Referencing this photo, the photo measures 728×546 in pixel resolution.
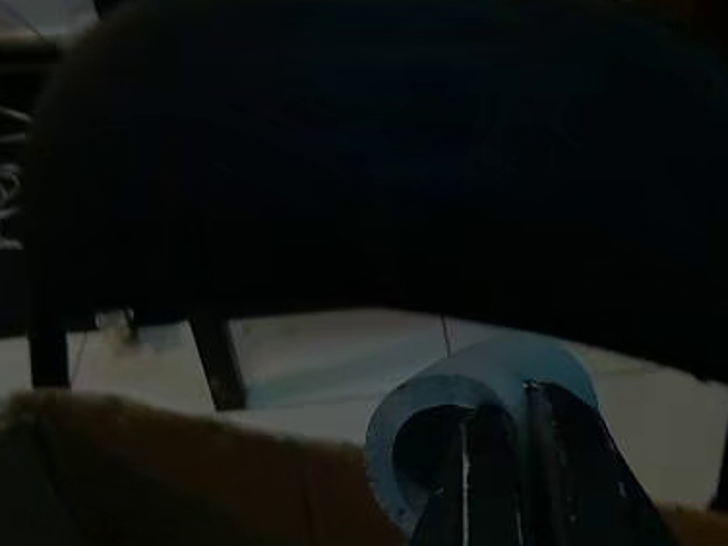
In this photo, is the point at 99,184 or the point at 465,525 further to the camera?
the point at 99,184

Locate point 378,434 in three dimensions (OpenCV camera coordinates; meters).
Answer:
(0.002, 0.022, 0.108)

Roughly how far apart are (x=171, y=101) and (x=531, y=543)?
396 millimetres

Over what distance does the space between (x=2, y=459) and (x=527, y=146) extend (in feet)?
1.003

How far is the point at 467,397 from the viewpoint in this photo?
0.100 m

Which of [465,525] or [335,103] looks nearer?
[465,525]

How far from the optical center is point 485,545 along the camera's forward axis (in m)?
0.071

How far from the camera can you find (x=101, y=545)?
1.579ft

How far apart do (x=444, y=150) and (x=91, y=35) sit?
7.71 inches

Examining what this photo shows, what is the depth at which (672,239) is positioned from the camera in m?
0.395

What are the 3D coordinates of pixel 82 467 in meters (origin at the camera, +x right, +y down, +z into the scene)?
(-0.150, 0.105, 0.447)

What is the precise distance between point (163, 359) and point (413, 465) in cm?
115.5

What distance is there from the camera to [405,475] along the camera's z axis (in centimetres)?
10.6

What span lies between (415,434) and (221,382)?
39.91 inches

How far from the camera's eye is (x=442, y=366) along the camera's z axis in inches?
4.18

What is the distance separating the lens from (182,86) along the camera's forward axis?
43.7cm

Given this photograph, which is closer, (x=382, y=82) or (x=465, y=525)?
(x=465, y=525)

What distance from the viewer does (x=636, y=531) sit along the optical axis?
7.4 centimetres

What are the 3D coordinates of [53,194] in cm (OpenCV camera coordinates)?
(-16.8, -4.2, 46.1)

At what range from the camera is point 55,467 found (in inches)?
17.67

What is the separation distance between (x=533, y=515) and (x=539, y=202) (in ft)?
1.121
